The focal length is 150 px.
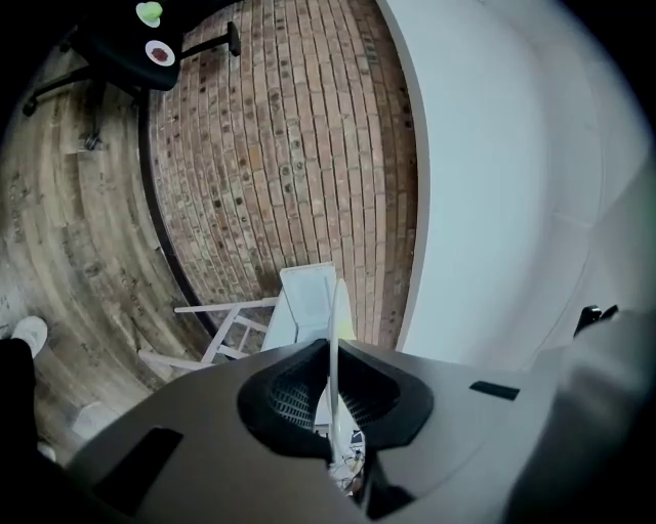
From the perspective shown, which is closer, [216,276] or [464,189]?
[464,189]

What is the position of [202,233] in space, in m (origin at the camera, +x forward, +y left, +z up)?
(0.674, 0.668, 0.152)

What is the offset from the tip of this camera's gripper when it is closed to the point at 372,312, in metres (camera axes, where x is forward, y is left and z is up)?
(0.867, -0.277, -0.279)

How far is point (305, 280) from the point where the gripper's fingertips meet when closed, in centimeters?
60.3

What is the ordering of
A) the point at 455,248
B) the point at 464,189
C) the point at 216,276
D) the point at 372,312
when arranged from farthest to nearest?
the point at 372,312 → the point at 216,276 → the point at 455,248 → the point at 464,189

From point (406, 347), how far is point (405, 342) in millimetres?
69

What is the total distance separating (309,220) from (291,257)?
0.207m

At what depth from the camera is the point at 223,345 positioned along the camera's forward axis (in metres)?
0.498

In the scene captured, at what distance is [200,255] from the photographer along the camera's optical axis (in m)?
0.718

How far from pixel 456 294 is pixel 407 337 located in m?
0.418

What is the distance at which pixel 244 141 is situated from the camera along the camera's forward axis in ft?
1.740

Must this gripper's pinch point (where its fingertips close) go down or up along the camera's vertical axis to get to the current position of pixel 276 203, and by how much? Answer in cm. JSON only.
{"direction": "up", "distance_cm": 32.5}

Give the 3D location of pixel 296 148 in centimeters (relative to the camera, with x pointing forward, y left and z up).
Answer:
(57.2, 14.1, 49.2)

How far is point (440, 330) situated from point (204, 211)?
1605 millimetres

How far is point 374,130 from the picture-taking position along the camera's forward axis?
556mm

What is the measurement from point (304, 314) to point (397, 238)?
0.635 metres

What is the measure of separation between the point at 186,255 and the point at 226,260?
0.278 meters

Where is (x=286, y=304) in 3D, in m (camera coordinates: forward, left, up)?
(0.736, 0.213, -0.208)

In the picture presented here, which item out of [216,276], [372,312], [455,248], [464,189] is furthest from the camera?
[372,312]

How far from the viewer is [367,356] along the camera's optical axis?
75 mm

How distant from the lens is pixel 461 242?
62.7 cm

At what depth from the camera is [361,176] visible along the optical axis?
0.641 m

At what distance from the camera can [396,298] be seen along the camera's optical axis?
0.943 meters

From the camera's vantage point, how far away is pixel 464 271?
701 millimetres

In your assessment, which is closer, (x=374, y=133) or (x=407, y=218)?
(x=374, y=133)

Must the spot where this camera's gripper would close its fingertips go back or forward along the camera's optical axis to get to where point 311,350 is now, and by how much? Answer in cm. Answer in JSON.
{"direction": "back", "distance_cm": 2.2}

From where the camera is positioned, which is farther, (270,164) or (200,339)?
(200,339)
